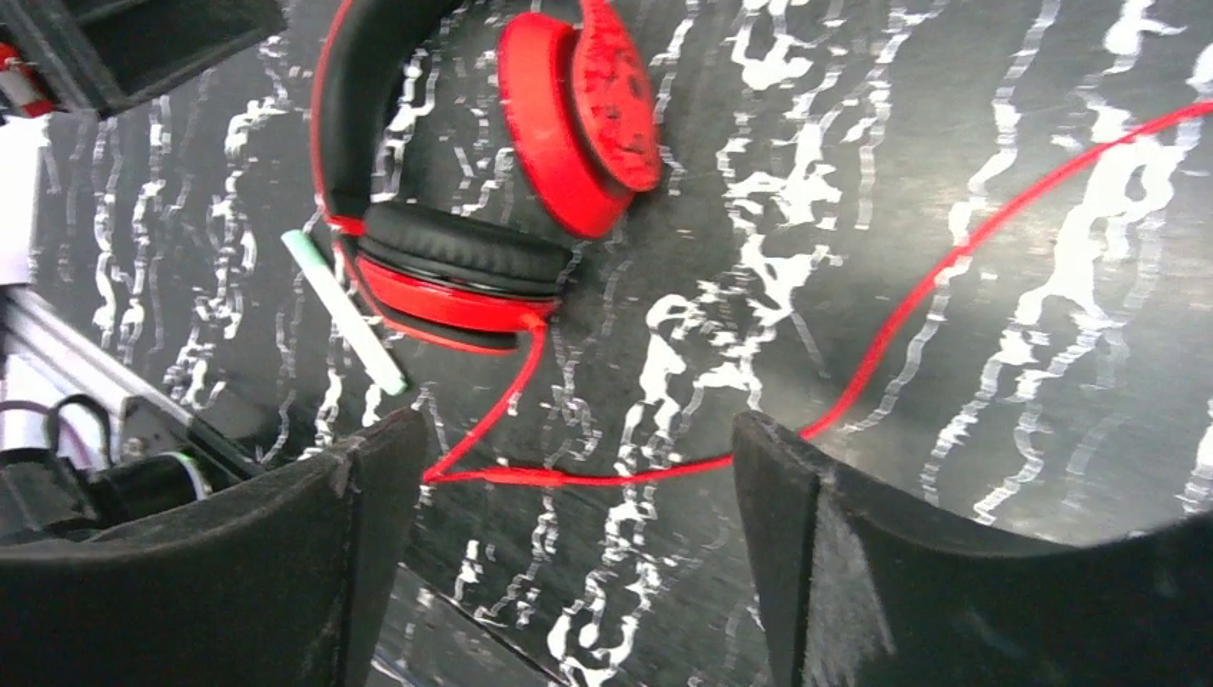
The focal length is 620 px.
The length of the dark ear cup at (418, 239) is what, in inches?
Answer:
3.1 in
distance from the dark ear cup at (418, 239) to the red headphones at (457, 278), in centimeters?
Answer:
2.0 cm
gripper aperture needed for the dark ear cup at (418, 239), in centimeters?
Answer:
2.5 cm
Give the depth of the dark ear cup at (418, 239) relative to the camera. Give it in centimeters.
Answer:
23.5 cm
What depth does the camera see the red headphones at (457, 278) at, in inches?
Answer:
9.4 in
